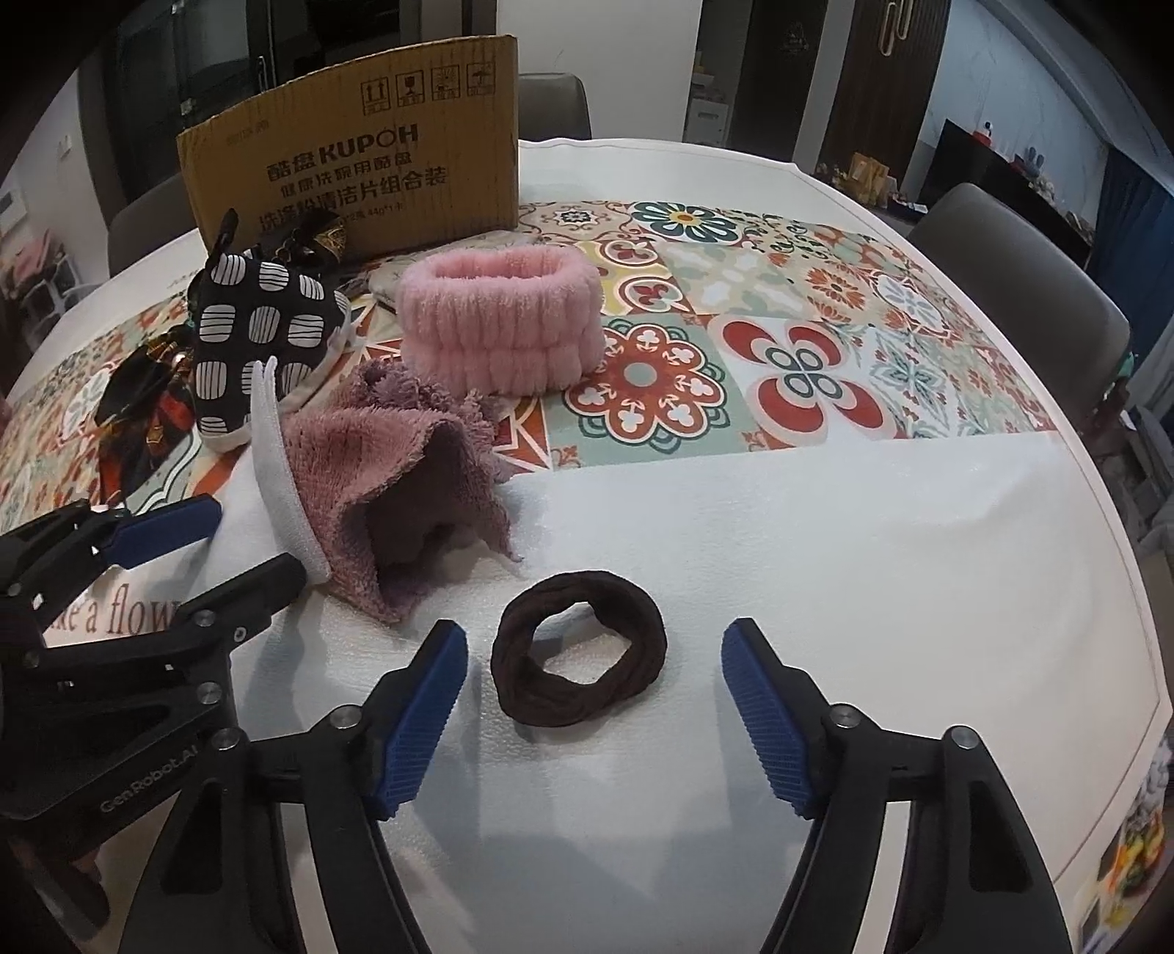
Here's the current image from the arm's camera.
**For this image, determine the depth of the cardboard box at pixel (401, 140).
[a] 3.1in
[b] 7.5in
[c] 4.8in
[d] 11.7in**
[b]

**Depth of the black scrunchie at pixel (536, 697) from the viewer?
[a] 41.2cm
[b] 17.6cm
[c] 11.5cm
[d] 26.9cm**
[c]

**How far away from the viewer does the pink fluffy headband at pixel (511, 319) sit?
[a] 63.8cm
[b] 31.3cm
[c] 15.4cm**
[c]

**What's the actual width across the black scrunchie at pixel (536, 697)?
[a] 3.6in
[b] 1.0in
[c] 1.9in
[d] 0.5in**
[c]

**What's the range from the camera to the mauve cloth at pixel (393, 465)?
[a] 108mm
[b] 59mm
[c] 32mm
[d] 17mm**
[a]

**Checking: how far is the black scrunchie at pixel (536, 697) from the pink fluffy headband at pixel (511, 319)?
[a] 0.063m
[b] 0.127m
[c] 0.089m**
[b]

